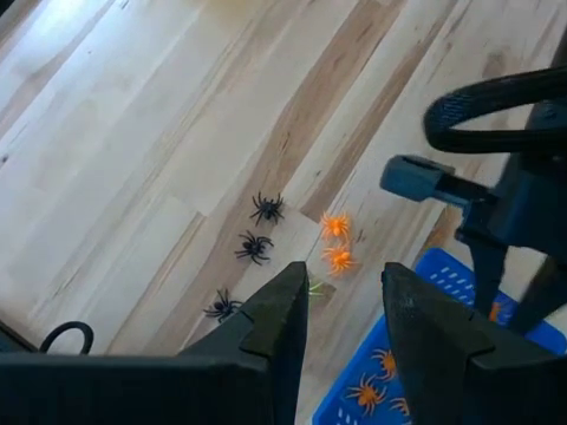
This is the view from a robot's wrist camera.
1. Move the jaws to point at the orange spider at (371, 399): how far each way? Measure in inches. Return JSON. Positive means right and up.
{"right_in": 1.4, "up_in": -7.4}
2. would 10 inches of forward travel leave the gripper short of the orange spider at (371, 399)
Return JSON.
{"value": false}
3. Operator question: is the blue basket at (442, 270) on the right of the gripper? Return JSON.
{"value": true}
4. distance from fingertips to the tiny black spider trinket at (268, 206)? Measure in inches. Return JSON.
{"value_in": 9.7}
5. What is the distance between the camera and the blue basket? Measure in inches. Return JSON.
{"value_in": 10.9}
